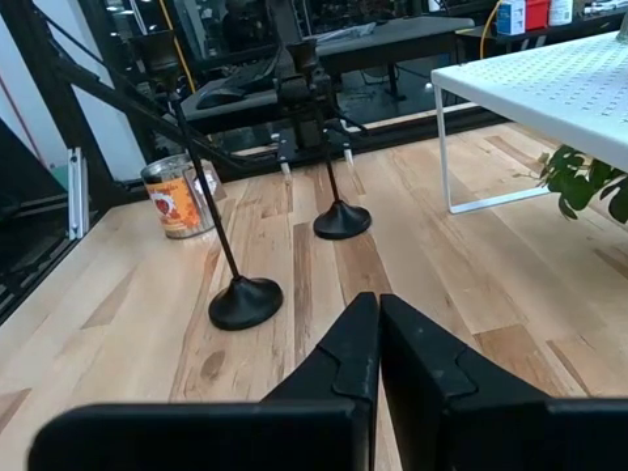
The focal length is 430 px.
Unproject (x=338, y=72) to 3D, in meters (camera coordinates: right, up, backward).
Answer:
(0.073, 0.474, -1.233)

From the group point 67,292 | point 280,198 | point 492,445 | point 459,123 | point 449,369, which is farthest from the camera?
point 459,123

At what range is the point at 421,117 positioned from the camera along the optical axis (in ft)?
2.637

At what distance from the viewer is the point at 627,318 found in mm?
289

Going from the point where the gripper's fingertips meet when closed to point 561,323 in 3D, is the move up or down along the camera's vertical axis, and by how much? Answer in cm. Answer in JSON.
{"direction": "down", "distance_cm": 4.6}

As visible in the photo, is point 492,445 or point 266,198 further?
point 266,198

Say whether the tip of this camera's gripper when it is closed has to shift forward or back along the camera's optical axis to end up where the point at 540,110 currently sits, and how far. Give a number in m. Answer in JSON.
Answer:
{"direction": "forward", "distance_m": 0.128}

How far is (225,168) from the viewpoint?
729mm

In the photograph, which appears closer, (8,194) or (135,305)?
(135,305)

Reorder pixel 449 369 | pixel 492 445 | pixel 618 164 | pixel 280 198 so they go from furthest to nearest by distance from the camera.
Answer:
pixel 280 198
pixel 618 164
pixel 449 369
pixel 492 445

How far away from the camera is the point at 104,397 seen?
34.1 cm

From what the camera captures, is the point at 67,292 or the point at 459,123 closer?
the point at 67,292

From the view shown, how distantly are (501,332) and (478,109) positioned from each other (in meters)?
0.566

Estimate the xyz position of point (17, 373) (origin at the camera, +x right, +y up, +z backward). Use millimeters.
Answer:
(-264, -123, -393)

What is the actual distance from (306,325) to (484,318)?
145mm

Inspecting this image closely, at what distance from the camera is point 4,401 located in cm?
36.3

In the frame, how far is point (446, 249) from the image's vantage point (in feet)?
1.364

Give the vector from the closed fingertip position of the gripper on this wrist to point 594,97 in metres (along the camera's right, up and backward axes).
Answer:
(0.149, 0.101, -0.132)

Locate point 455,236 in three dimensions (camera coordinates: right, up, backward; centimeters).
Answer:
(14.8, -0.1, -43.4)

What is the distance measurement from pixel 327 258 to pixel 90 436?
1.363 feet

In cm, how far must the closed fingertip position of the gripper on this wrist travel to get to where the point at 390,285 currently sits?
28.3

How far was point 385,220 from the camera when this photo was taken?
1.623 ft

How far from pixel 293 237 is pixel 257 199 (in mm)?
150

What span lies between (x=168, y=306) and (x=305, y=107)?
0.377 m

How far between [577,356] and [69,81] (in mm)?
716

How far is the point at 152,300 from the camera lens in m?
0.453

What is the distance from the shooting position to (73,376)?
0.372 metres
